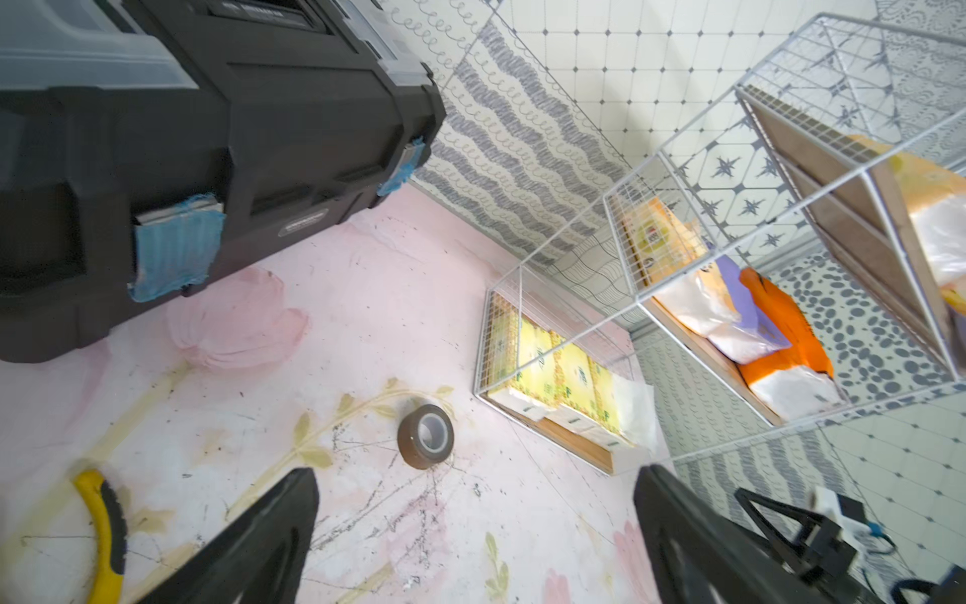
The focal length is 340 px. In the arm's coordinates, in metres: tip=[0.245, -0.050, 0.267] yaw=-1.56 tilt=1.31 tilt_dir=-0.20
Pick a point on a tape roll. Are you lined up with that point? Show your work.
Tape roll: at (424, 435)
Where the gripper would land, going straight down: (254, 581)
Gap right in the picture ≈ 0.108 m
Gap up in the picture ≈ 0.118 m
Picture right, in the arm's axes = (cos(yaw), sin(yaw)) = (cos(-1.56), sin(-1.56)) = (0.011, -1.000)
Picture up, in the arm's axes = (-sin(yaw), cos(yaw)) = (1.000, 0.011)
Move = gap right × picture right + gap up × picture up = 0.108 × (0.011, -1.000) + 0.118 × (1.000, 0.011) = (0.119, -0.107) m
New position = tip + move = (0.245, -0.050) + (0.119, -0.107) = (0.364, -0.157) m
Length of the move = √(0.119² + (-0.107)²) = 0.160 m
Lined up (within 0.02 m)? 0.160 ≥ 0.02, so no
